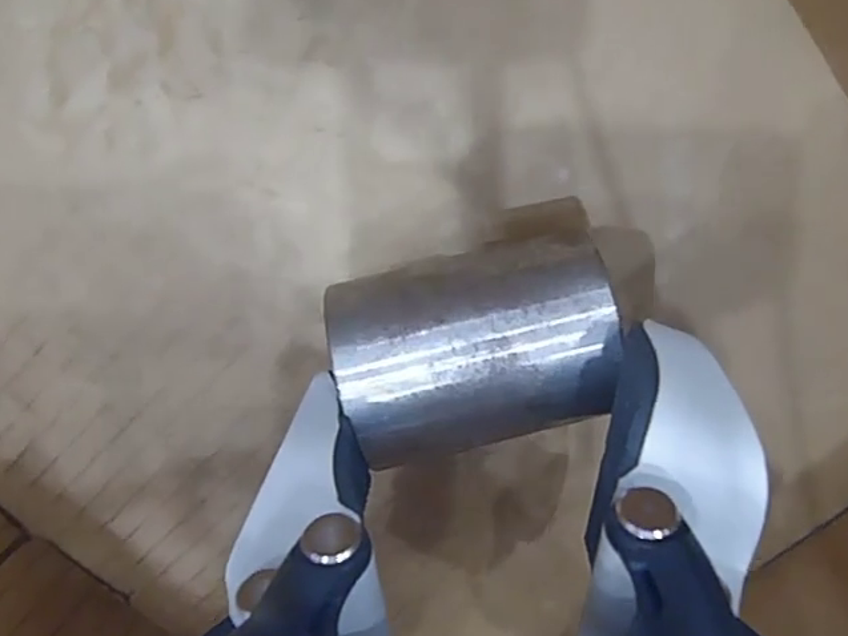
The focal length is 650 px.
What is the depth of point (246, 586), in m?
0.088
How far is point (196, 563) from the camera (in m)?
0.172
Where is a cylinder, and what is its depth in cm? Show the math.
Location: (489, 345)
Opposite edges: (336, 382), (620, 311)
Span in pixels = sqrt((620 - 336)^2 + (382 - 311)^2) = 293 px
Actual span ≈ 5.0 cm
Distance from the camera = focal length * actual span / span in pixels = 650 * 5.0 / 293 = 11.1 cm
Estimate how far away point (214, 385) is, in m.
0.154
